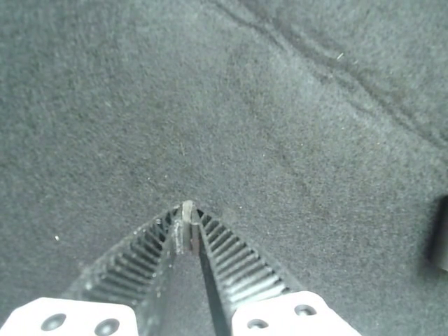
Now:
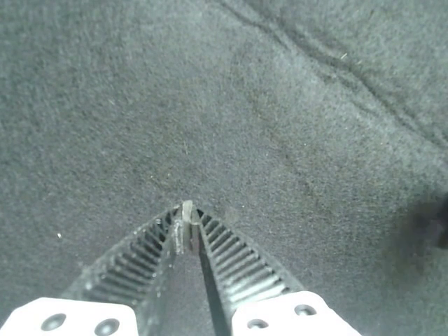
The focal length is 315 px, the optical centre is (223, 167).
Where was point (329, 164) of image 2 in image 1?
[326, 165]
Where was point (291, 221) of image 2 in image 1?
[289, 222]
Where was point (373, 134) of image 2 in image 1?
[370, 133]
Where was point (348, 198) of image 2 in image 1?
[346, 198]
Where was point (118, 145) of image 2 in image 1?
[115, 147]
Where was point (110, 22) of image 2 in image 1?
[106, 24]
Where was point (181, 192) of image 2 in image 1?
[179, 193]
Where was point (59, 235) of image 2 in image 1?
[56, 238]
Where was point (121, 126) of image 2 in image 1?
[117, 128]
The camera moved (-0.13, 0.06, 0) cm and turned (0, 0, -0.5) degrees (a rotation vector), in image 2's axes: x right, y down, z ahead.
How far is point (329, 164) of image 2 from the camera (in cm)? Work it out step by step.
Same point in image 1: (326, 165)
Lens distortion: small
Without the rotation = (326, 165) rotated by (0, 0, 0.5) degrees = (326, 166)
Disparity in x = 326 - 329 = -3 px, too small to triangulate
Estimated depth ≈ 13.9 cm
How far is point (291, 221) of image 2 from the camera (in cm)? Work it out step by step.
Same point in image 1: (289, 222)
Lens distortion: small
Without the rotation = (289, 222) rotated by (0, 0, 0.5) degrees = (289, 223)
Disparity in x = 289 - 291 = -2 px, too small to triangulate
Estimated depth ≈ 13.8 cm
